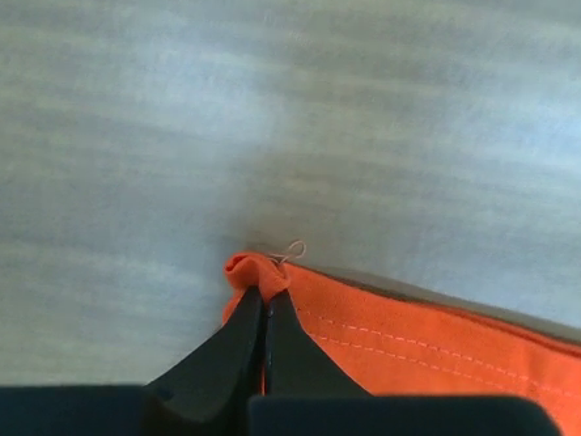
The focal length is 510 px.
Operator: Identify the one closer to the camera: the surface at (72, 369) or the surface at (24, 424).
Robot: The surface at (24, 424).
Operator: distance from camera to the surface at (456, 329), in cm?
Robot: Approximately 15.1 cm.
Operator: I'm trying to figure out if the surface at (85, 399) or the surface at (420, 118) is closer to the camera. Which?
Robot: The surface at (85, 399).
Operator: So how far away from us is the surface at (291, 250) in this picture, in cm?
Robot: Approximately 14.9 cm.
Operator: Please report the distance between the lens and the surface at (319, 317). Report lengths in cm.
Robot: Approximately 15.1 cm.
